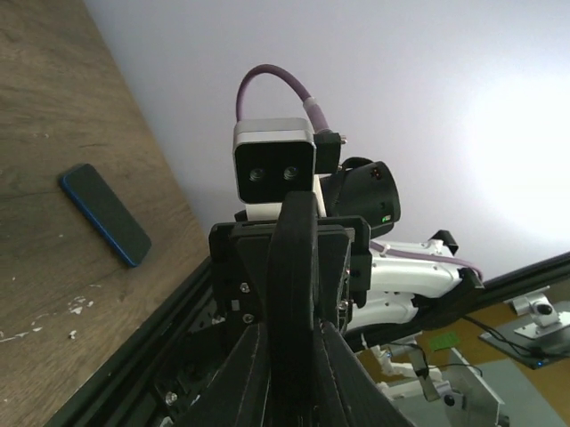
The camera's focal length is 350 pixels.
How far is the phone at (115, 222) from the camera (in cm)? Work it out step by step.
True size ≈ 14.8 cm
Edges: (70, 169), (144, 256)
Apparent size = √((144 − 70)² + (256 − 169)²) = 114 px
Distance = focal length × true size ÷ apparent size = 350 × 14.8 ÷ 114 = 45.4 cm
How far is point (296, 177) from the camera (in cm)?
19.2
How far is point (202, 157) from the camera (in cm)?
75.4
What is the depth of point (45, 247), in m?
0.363
